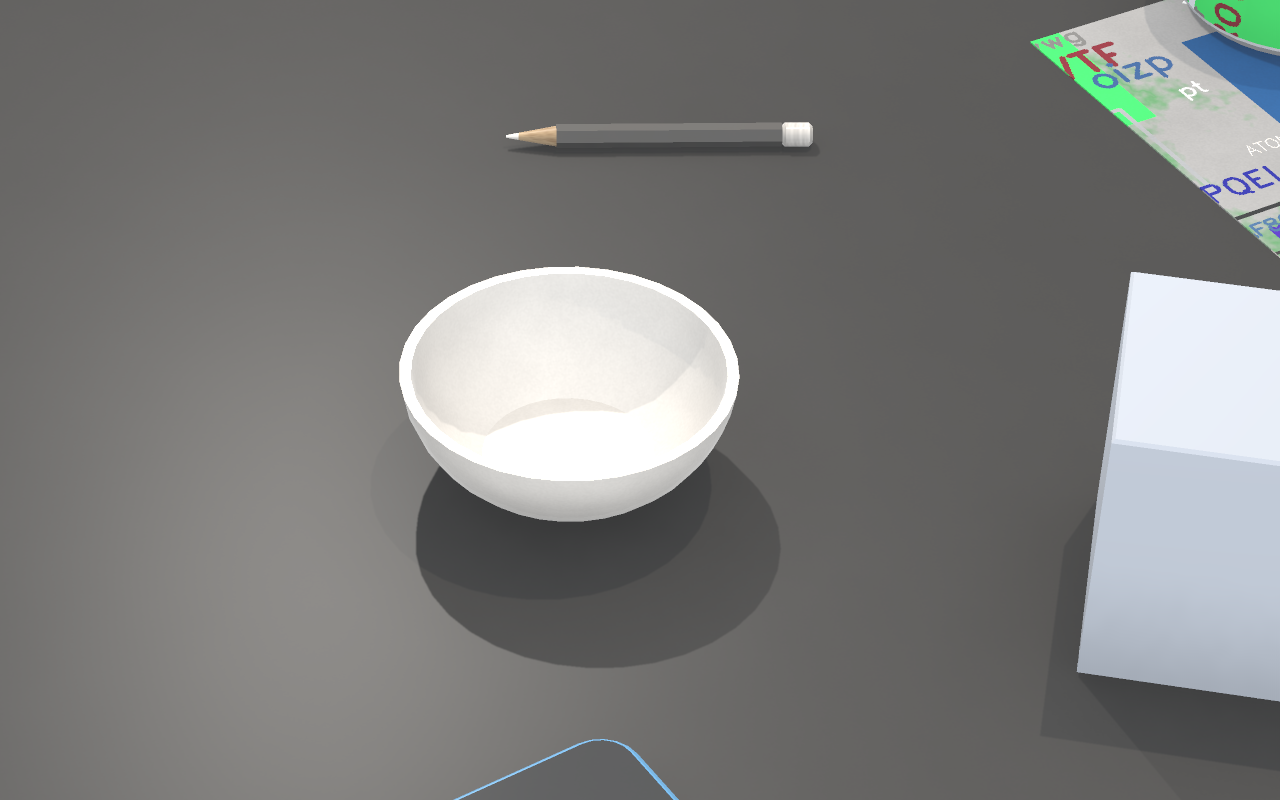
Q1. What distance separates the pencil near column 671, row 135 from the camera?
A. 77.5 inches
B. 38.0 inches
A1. B

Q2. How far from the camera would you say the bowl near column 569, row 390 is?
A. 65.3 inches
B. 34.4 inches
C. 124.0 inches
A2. B

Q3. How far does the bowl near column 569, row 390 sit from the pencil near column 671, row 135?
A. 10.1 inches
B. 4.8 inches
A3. B

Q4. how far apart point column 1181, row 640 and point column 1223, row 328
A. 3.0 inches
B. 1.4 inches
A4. A

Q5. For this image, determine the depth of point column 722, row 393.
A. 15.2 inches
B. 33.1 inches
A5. B

